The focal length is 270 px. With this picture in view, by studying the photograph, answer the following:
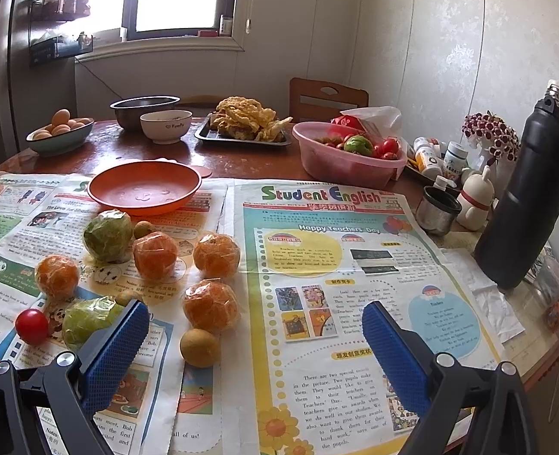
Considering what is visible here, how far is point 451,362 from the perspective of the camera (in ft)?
0.20

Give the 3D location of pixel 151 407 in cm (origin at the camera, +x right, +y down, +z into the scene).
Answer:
(-7.8, 11.4, 12.3)

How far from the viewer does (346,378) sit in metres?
0.17

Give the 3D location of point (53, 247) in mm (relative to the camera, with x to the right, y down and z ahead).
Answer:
(-244, 22, 208)

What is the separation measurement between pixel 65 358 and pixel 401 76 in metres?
1.28

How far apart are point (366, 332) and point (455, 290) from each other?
222mm

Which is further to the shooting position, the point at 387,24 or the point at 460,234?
the point at 387,24

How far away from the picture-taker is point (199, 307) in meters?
0.17

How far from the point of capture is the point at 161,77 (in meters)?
1.10

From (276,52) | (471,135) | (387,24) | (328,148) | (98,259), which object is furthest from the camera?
(276,52)

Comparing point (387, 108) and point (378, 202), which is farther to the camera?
point (387, 108)

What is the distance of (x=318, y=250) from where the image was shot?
0.927 ft

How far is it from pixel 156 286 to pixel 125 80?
53.07 inches

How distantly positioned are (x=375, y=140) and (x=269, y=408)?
1.643 ft

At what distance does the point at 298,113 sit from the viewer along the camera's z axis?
1.17 m

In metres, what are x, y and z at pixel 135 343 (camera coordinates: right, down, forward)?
(-0.057, 0.047, 0.087)

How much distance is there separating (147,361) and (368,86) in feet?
4.67

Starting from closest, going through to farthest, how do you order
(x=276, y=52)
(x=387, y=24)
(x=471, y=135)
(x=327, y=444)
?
1. (x=327, y=444)
2. (x=471, y=135)
3. (x=387, y=24)
4. (x=276, y=52)

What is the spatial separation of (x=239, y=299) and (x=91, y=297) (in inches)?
5.17

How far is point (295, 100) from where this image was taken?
3.746ft

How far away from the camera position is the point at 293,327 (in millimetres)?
198

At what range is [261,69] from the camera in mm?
1208

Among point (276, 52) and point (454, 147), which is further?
point (276, 52)
